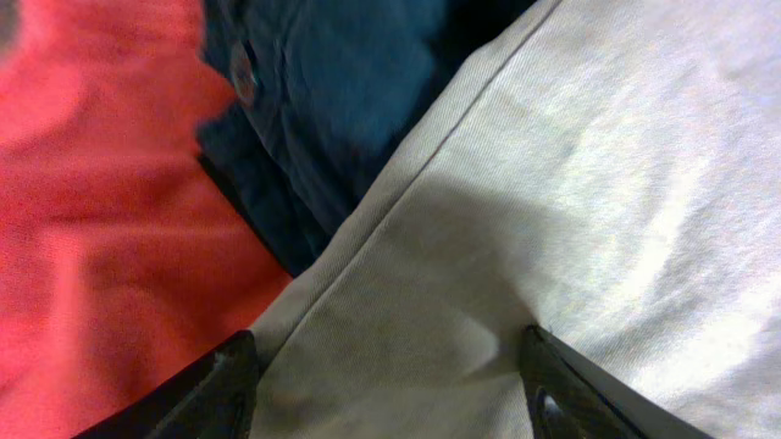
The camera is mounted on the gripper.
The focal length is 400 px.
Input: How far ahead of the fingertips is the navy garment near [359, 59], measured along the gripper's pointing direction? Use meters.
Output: About 0.030 meters.
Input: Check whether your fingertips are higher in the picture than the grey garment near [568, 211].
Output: No.
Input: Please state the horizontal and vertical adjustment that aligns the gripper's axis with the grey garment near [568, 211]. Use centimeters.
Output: In the end effector's frame, pointing the fingers straight at the grey garment near [568, 211] calls for a shift of 4.4 centimeters to the right and 3.3 centimeters up.
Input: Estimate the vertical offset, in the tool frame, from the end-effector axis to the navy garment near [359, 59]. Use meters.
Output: The up/down offset of the navy garment near [359, 59] from the tool axis, in the gripper's frame, is 0.066 meters up.
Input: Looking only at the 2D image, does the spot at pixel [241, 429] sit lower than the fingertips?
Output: Yes.
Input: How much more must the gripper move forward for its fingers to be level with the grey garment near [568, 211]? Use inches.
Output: Around 0.6 inches forward.
